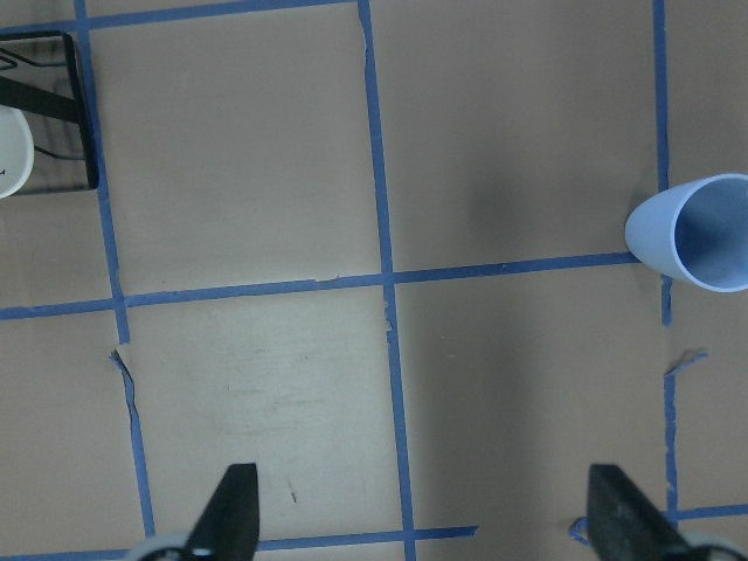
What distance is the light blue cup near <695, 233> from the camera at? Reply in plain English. The light blue cup near <695, 233> sits 0.452 m from the camera.
